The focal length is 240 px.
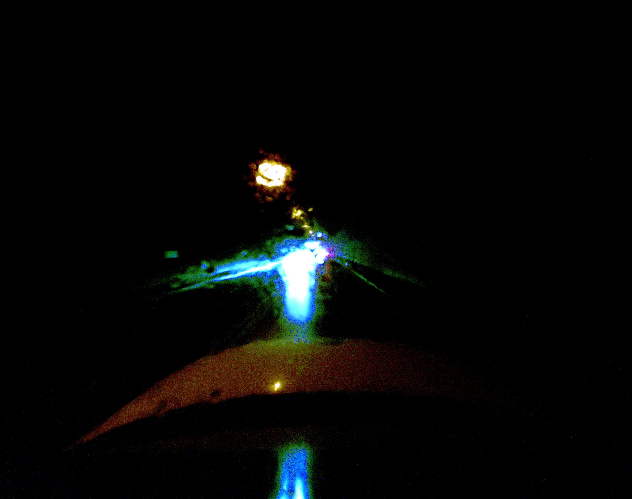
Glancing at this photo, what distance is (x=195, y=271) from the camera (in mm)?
12682

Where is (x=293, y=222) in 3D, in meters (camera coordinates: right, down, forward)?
(-3.44, -3.28, 30.60)

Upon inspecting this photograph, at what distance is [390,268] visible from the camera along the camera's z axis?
38.8ft

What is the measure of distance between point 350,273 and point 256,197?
7717 mm

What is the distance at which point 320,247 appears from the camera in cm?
2873

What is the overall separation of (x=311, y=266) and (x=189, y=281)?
17995 millimetres

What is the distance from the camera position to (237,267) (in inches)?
730

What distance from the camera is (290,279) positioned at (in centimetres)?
1230

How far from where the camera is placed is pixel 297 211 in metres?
21.4

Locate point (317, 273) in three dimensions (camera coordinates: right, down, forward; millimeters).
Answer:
(-344, 2974, 28602)

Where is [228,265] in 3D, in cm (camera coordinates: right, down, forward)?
(-642, 121, 1643)

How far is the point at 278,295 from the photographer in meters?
8.01

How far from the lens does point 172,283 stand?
10.4 meters

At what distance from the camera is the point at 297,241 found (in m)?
72.2

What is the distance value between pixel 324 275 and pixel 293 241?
44.4 meters
